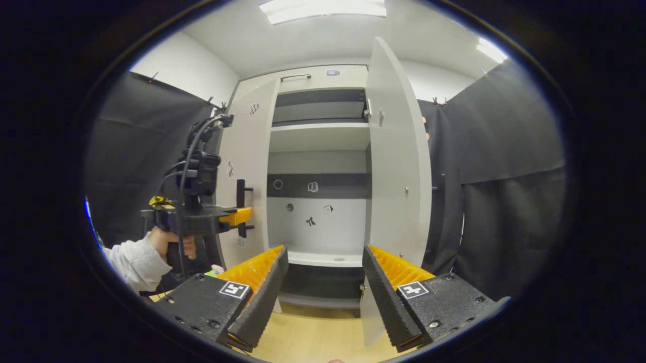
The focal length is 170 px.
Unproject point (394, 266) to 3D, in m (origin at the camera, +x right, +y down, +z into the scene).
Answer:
(0.053, 0.069, 0.098)

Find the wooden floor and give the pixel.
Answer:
(313, 338)

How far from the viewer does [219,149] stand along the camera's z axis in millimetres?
428

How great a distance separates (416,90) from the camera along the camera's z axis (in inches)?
36.65

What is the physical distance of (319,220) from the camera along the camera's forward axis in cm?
73.0

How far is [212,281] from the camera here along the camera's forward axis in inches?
2.43

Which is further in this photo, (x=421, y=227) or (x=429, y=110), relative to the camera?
(x=429, y=110)

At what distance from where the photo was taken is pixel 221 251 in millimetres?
430

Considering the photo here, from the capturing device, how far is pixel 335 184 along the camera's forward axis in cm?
72.1

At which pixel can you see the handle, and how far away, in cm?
(241, 194), 31.1 cm

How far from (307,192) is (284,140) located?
297 millimetres

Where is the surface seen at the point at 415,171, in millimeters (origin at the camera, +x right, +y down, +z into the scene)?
(102, -17, 160)

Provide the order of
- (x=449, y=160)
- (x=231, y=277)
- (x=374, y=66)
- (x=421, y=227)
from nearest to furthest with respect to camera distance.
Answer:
1. (x=231, y=277)
2. (x=421, y=227)
3. (x=374, y=66)
4. (x=449, y=160)

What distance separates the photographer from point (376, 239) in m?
0.334

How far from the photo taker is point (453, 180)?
0.836 meters

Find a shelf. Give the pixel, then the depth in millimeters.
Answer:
(318, 136), 507 millimeters

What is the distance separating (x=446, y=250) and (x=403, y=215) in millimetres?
1097

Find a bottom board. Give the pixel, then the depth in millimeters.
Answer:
(325, 259), 468 millimeters

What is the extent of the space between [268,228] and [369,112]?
2.383ft

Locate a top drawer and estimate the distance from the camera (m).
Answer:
[303, 78], 0.449 m

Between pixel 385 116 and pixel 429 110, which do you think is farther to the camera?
pixel 429 110

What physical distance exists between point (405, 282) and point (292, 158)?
739mm
